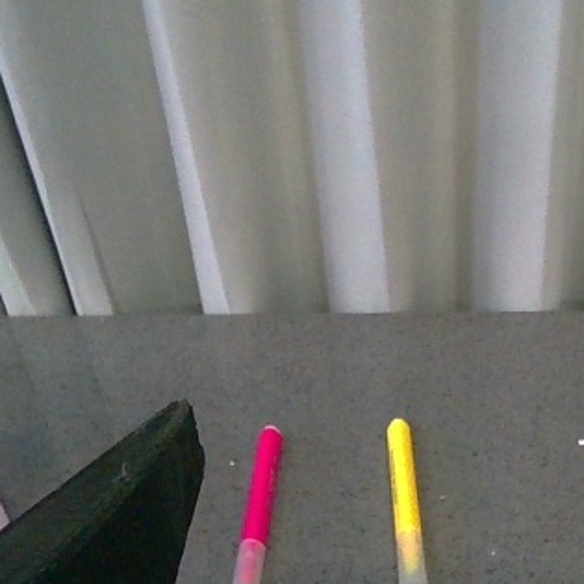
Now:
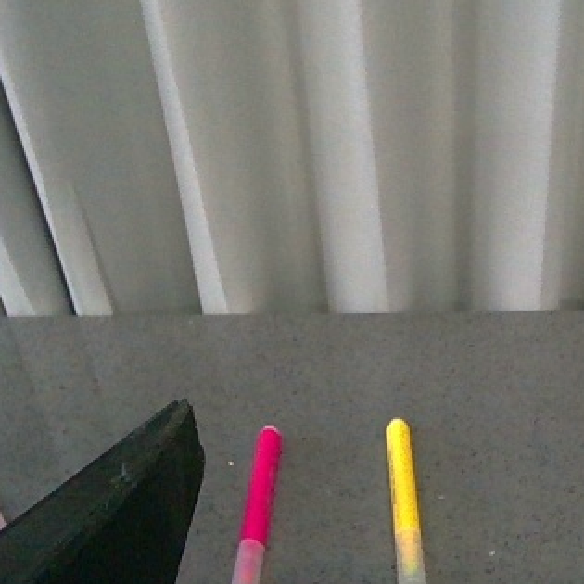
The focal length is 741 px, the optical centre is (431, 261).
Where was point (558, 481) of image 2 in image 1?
[559, 481]
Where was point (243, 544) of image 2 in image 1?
[244, 543]
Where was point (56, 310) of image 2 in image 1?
[57, 310]
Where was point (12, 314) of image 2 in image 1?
[12, 313]
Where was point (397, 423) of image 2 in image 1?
[398, 423]
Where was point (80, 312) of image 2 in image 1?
[81, 311]
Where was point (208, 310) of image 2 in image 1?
[209, 310]
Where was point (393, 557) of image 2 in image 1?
[395, 557]
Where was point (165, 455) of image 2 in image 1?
on the gripper
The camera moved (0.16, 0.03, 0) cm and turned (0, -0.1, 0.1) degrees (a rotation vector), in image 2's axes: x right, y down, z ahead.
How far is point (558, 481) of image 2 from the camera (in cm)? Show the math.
In image 1: (559, 481)
Lens distortion: small
Corrected for the turn = (559, 481) rotated by (0, 0.1, -0.1) degrees = (561, 481)
Disparity in x = 561 - 558 = 3 px, too small to triangulate
Estimated depth ≈ 48.5 cm
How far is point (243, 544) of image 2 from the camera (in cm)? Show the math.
In image 1: (244, 543)
Lens distortion: small
Corrected for the turn = (244, 543) rotated by (0, 0.1, -0.1) degrees = (246, 543)
Disparity in x = 246 - 243 = 3 px, too small to triangulate
Estimated depth ≈ 42.8 cm
